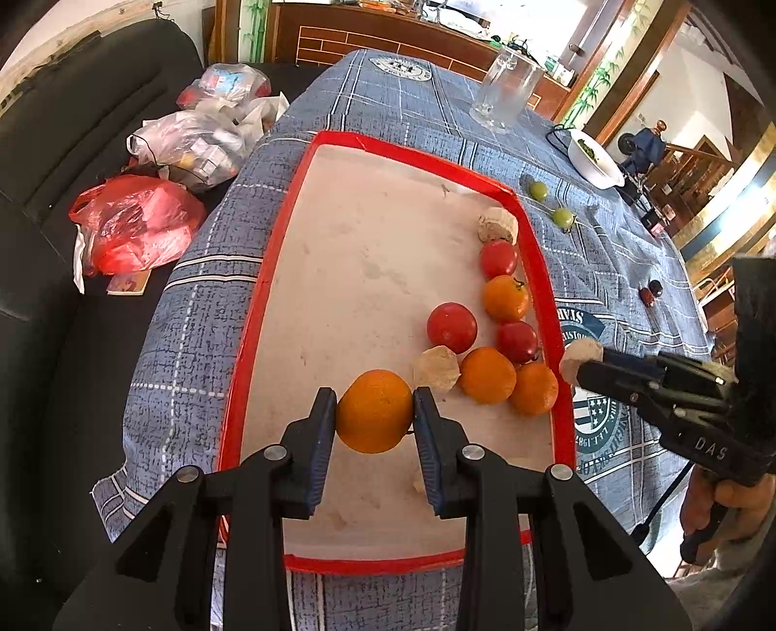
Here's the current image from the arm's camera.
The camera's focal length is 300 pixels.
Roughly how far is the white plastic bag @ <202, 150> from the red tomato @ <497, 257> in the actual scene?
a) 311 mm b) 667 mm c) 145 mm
b

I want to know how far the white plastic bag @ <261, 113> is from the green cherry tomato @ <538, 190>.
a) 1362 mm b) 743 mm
b

